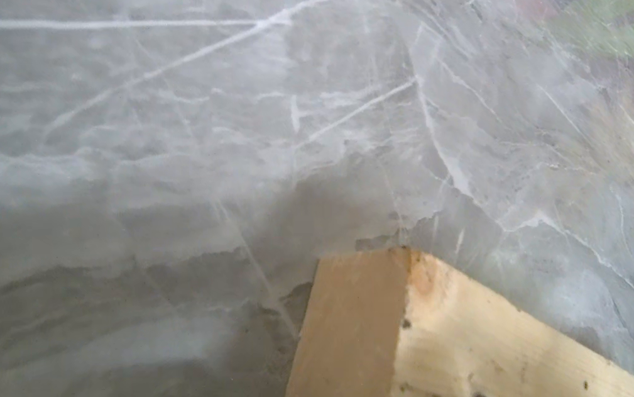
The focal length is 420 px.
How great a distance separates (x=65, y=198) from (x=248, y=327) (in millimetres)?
52

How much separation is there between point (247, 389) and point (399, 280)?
0.048m

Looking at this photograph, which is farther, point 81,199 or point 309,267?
point 309,267

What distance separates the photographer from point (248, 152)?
124 mm

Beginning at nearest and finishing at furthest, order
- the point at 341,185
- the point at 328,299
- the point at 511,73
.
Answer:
the point at 328,299, the point at 341,185, the point at 511,73

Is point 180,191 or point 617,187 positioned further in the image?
point 617,187

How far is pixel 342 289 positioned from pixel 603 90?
0.967 feet

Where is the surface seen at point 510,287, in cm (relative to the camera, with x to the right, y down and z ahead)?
(8.8, 3.7, 18.5)

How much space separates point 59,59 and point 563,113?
0.261 metres

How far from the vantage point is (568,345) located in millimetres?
129

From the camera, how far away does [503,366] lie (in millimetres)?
109

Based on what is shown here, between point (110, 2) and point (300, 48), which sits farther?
point (300, 48)

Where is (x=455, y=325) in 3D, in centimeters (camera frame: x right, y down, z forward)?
(3.4, 2.9, 10.1)

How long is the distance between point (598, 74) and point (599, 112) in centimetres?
3.4

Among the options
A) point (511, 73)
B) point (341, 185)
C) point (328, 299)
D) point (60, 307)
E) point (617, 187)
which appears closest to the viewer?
point (60, 307)

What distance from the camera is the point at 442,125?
0.177 m

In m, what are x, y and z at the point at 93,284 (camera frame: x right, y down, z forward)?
(-0.048, 0.017, 0.097)

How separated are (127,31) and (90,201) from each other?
0.138 feet

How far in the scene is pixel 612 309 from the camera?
9.47 inches

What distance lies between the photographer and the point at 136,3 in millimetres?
113

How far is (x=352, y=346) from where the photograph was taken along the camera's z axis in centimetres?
10.2

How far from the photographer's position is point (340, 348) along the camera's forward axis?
0.104 metres

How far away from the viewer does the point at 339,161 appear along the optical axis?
0.142m
